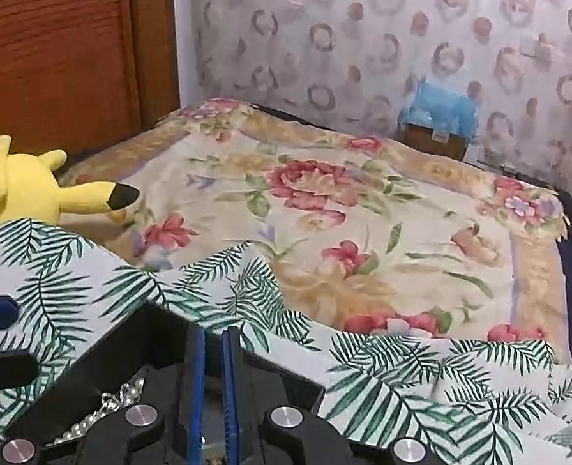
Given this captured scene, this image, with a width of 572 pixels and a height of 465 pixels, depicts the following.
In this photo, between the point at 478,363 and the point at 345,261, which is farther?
the point at 345,261

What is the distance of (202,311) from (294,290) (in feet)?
1.341

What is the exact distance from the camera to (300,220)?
917 millimetres

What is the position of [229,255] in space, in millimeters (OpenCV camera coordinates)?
(-109, 44, 758)

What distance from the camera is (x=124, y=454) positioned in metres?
0.061

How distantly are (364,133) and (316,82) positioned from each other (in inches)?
14.20

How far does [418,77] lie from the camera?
174.5 cm

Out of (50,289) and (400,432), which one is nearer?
(400,432)

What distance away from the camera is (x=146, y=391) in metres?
0.088

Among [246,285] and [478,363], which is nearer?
[478,363]

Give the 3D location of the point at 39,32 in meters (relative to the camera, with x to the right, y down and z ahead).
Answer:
(-0.636, -0.557, 0.808)

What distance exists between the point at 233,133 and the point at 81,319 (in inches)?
42.04

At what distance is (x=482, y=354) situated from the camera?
52.0 cm

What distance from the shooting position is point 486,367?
0.497 meters

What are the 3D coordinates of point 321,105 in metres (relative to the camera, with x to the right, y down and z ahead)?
(0.203, -0.669, 2.010)

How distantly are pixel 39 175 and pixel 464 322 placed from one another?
857 millimetres

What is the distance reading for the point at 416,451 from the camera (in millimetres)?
68

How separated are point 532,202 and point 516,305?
514mm

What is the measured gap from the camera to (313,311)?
0.667m

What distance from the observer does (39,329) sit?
0.270m

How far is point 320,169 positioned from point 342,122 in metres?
0.983

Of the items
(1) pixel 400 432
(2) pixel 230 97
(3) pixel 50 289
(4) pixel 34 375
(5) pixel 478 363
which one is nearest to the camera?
(4) pixel 34 375

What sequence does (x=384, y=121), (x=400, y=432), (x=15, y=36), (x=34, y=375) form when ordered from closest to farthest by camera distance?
1. (x=34, y=375)
2. (x=400, y=432)
3. (x=15, y=36)
4. (x=384, y=121)
